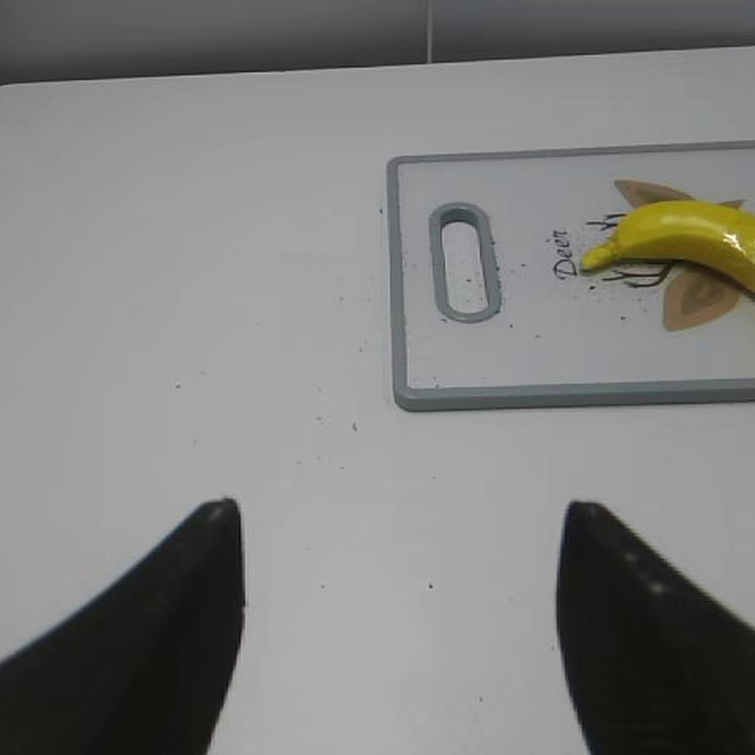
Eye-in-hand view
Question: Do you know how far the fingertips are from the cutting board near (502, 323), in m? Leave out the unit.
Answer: 0.347

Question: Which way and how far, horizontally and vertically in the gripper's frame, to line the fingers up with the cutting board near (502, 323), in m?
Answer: right by 0.065, down by 0.070

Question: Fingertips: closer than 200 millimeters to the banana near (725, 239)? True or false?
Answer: false

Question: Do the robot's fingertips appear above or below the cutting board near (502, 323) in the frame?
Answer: below

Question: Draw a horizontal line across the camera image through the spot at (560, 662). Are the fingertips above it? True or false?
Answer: true

